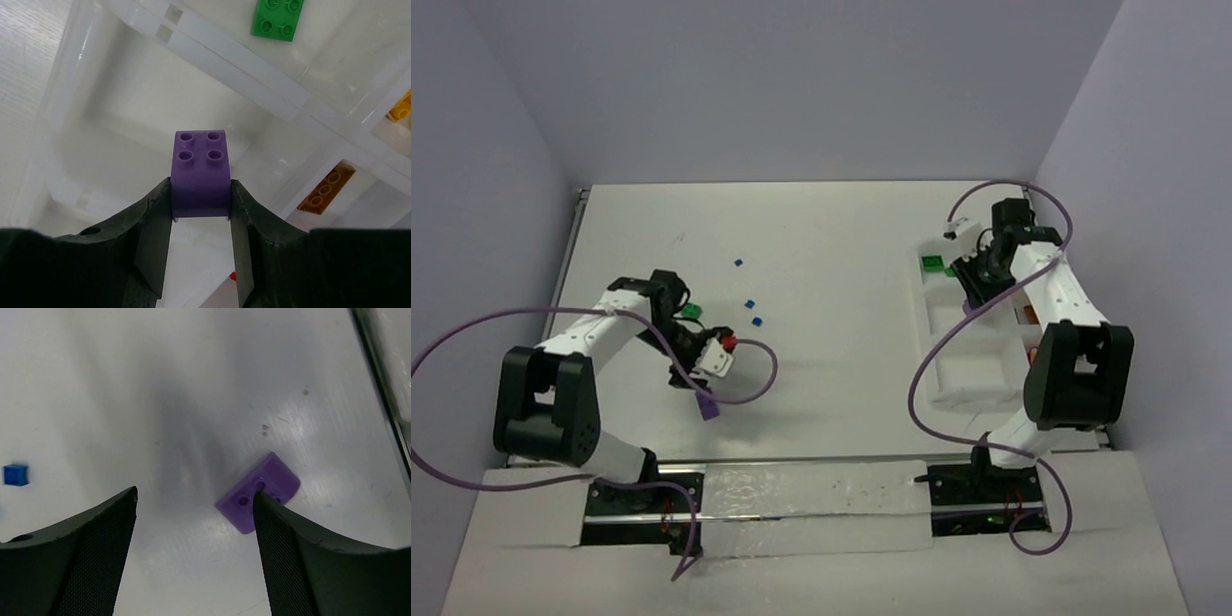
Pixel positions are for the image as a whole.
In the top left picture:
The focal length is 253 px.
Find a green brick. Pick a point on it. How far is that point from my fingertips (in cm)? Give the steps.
Where the fingertips would meet: at (201, 183), depth ≈ 14.9 cm
Green brick: at (281, 18), depth ≈ 18.1 cm
Forward = object depth - fingertip depth = 18.1 - 14.9 = 3.2 cm
Right of the fingertips ≈ 5.7 cm
Down from the fingertips ≈ -11.6 cm
Total distance = √(forward² + right² + down²) = √(3.2² + 5.7² + (-11.6)²) = 13.3 cm
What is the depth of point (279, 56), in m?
0.20
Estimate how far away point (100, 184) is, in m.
0.17
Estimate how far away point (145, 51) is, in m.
0.20
